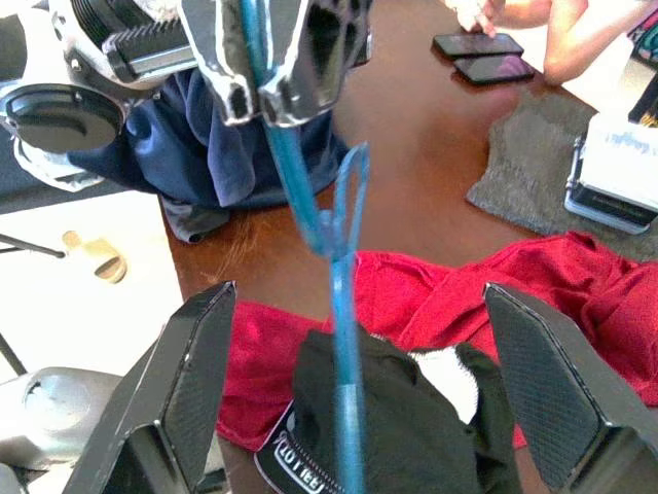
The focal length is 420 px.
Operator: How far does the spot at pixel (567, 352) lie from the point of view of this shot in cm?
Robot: 7.7 centimetres
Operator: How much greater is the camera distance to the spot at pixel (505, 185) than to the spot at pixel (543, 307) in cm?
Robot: 40.5 centimetres
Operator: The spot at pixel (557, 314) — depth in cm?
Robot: 8.8 centimetres
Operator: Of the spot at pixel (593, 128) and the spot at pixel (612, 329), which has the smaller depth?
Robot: the spot at pixel (612, 329)
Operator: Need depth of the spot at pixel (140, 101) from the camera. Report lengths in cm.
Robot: 26.2 centimetres
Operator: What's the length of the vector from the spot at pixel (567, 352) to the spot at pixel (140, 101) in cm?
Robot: 26.9 centimetres
